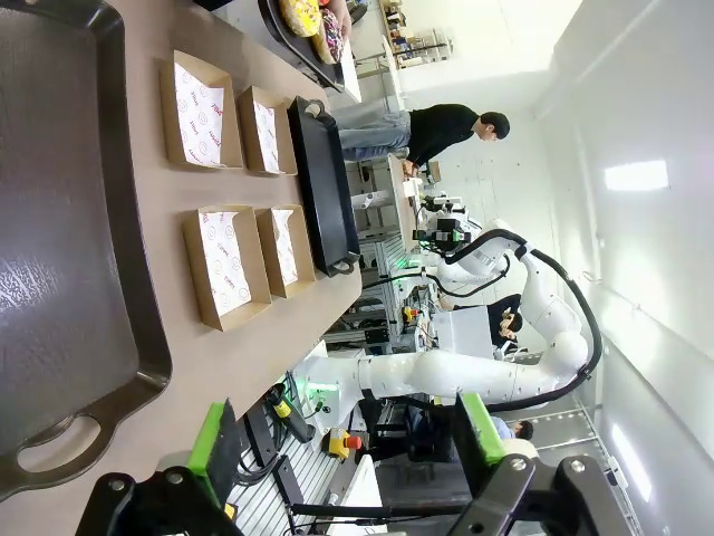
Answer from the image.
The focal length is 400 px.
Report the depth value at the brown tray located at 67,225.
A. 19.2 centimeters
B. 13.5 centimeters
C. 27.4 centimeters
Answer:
C. 27.4 centimeters
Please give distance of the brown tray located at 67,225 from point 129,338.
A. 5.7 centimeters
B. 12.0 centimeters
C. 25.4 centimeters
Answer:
B. 12.0 centimeters
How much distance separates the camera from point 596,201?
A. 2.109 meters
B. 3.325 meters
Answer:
B. 3.325 meters
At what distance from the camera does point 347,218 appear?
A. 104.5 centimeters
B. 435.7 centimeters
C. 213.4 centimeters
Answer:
A. 104.5 centimeters
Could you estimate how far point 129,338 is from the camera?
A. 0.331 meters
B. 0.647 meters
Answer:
A. 0.331 meters
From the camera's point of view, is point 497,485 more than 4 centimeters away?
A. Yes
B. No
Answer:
A. Yes
